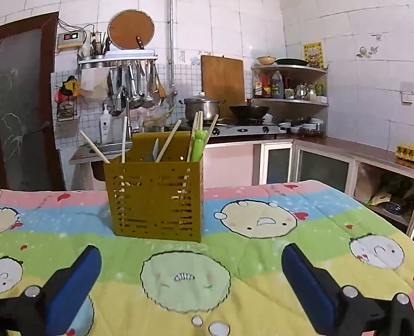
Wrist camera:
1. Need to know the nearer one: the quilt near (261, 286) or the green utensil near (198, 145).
The quilt
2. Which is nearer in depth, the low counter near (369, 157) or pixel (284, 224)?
Pixel (284, 224)
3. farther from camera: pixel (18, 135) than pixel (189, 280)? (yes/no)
Yes
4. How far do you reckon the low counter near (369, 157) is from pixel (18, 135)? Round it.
Approximately 97 in
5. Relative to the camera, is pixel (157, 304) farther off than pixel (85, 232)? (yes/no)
No
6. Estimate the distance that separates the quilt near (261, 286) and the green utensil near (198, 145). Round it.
Approximately 9 in
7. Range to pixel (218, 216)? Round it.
Approximately 16 in
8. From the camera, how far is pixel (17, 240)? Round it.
Approximately 11 in
